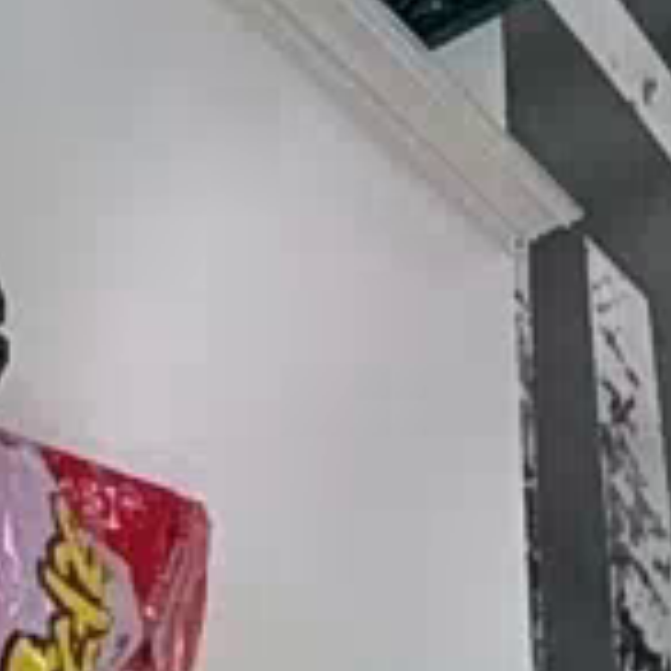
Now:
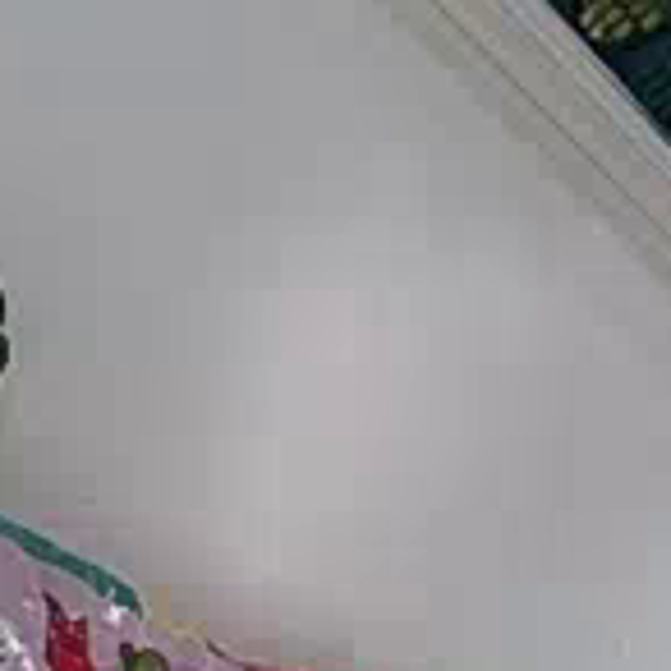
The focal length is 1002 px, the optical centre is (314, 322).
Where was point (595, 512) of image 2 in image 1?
[301, 390]
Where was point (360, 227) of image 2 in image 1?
out of view
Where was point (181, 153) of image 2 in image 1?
out of view
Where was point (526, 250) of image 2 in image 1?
[214, 112]
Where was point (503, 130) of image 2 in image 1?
out of view
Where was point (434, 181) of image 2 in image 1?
[92, 29]
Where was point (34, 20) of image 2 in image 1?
out of view
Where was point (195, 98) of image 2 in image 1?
out of view
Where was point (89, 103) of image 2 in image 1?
out of view
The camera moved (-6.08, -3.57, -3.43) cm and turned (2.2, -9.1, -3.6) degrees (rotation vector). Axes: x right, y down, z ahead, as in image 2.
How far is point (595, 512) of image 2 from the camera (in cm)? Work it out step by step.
Match in image 1: (301, 390)
Lens distortion: small
Corrected for the turn = (301, 390) rotated by (-2.2, 9.1, 3.6) degrees = (456, 434)
Parallax in x = 456 - 595 = -139 px
Pixels from centre = 456 - 314 = 142 px
Depth = (focal length · move right - pixels from centre · move ahead) / parallax = (1002 · (-6.08) - 142 · (-3.43)) / (-139) = (-6092.16 - (-487.06)) / (-139) = -5605.1 / (-139) = 40.3 cm
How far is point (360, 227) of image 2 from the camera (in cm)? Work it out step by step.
Match in image 1: out of view, so can't triangulate
Depth by eye ≈ 35.1 cm
